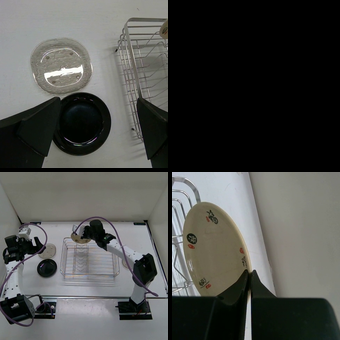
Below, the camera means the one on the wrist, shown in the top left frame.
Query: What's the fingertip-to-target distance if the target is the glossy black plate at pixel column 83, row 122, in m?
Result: The glossy black plate at pixel column 83, row 122 is 0.213 m away.
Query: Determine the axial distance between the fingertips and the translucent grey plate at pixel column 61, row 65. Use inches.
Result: I'd say 7.3 in.
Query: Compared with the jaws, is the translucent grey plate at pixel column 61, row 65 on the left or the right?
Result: Left for the translucent grey plate at pixel column 61, row 65.
